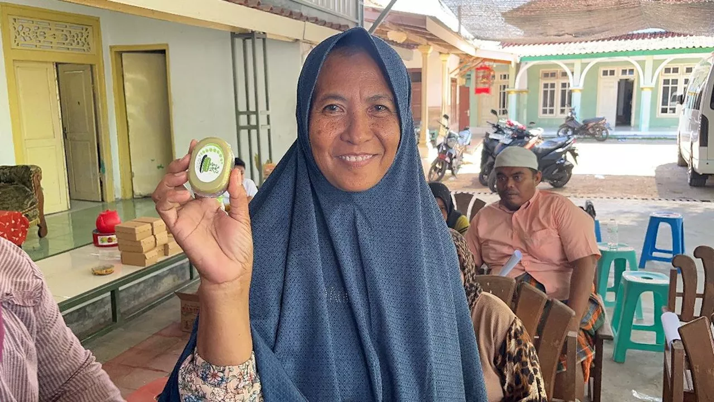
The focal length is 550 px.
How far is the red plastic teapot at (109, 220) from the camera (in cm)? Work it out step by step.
Endpoints: (95, 222), (121, 222)
True size: about 20.1 cm
Apparent size = 121 - 95 = 26 px
Depth = focal length * true size / apparent size = 550 * 20.1 / 26 = 425.2 cm
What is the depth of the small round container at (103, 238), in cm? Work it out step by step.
Endpoints: (92, 238), (116, 238)
True size: about 18.8 cm
Apparent size = 116 - 92 = 24 px
Depth = focal length * true size / apparent size = 550 * 18.8 / 24 = 430.8 cm
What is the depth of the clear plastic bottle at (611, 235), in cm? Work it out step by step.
Endpoints: (612, 218), (612, 248)
True size: about 24.8 cm
Apparent size = 248 - 218 = 30 px
Depth = focal length * true size / apparent size = 550 * 24.8 / 30 = 454.7 cm
